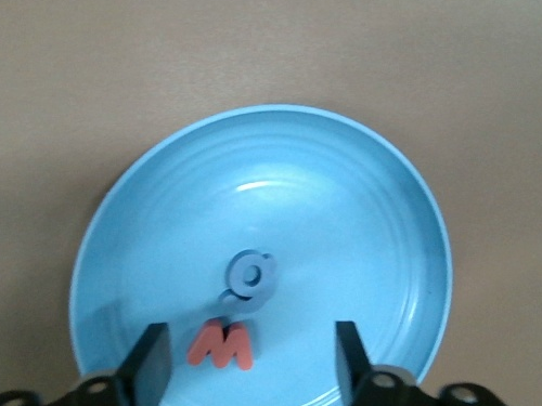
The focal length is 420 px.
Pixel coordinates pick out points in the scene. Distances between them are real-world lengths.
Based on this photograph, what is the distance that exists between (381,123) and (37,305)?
0.207 meters

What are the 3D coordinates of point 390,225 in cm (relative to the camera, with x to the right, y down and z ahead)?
(6.9, 1.3, 24.0)

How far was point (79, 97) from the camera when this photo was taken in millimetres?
204

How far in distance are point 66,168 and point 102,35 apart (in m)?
0.068

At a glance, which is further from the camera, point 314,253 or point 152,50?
point 314,253

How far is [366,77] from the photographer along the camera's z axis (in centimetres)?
23.4

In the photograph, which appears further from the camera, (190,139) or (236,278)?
(236,278)

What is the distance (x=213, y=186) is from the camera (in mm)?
220

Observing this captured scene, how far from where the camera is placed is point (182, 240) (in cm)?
22.1

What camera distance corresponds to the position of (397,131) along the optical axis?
242 mm

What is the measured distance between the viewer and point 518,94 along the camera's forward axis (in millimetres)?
256

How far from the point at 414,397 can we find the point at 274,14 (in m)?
0.188

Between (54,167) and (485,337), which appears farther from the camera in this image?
(485,337)

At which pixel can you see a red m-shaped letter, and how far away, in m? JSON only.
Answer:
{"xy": [219, 344], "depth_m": 0.226}

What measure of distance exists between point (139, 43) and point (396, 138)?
14.9 cm

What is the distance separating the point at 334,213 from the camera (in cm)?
23.6

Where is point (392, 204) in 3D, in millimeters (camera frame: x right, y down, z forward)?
(69, 1, 236)

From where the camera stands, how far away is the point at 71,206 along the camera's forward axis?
0.210 metres

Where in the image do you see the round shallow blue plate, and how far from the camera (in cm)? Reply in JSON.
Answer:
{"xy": [147, 205], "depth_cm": 21.0}
